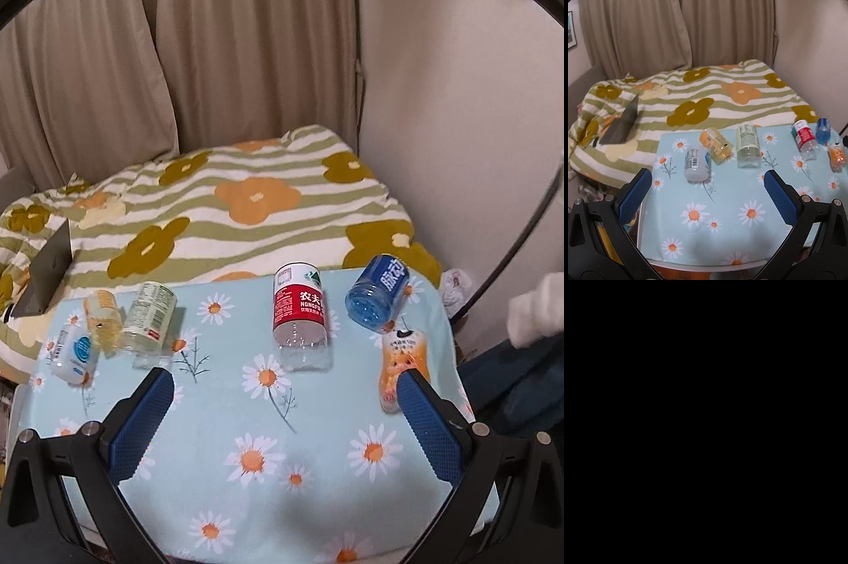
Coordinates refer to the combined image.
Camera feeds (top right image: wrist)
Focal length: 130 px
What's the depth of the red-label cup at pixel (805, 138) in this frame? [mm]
around 319 millimetres
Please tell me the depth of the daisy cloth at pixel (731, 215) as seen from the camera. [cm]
around 25.4 centimetres
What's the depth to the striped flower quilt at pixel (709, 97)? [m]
around 0.850 metres
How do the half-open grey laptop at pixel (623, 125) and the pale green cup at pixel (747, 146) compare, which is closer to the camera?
the pale green cup
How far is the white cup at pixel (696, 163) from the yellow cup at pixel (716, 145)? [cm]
around 7.0 centimetres
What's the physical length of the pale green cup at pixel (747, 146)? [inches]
around 4.7 inches
